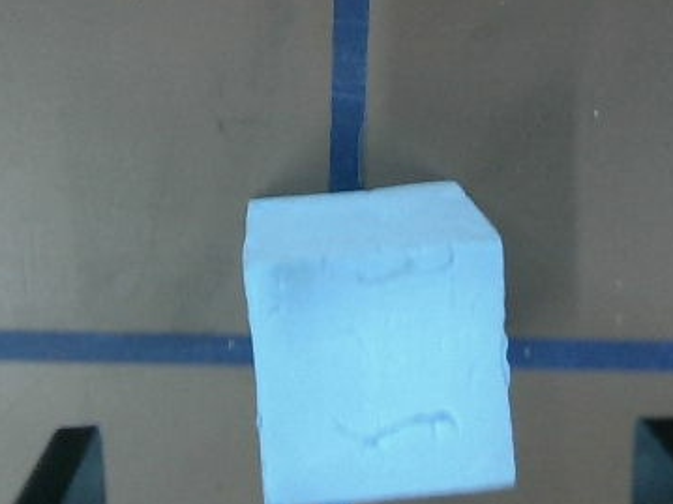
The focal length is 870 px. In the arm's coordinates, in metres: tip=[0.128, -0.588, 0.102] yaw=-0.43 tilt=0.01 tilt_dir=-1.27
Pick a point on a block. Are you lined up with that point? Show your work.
Block: at (377, 345)
Spot straight below the gripper: (349, 363)
Offset right in the picture ≈ 0.007 m
Offset up in the picture ≈ 0.004 m
Picture right, in the arm's axes = (cos(yaw), sin(yaw)) = (cos(-0.43), sin(-0.43)) = (0.909, -0.417)
Picture up, in the arm's axes = (-sin(yaw), cos(yaw)) = (0.417, 0.909)
Move = offset right × picture right + offset up × picture up = 0.007 × (0.909, -0.417) + 0.004 × (0.417, 0.909) = (0.008, 0.001) m
Target = tip + move = (0.128, -0.588) + (0.008, 0.001) = (0.136, -0.587) m
Distance to move = √(0.008² + 0.001²) = 0.008 m
Lined up (within 0.02 m)? 0.008 < 0.02, so yes
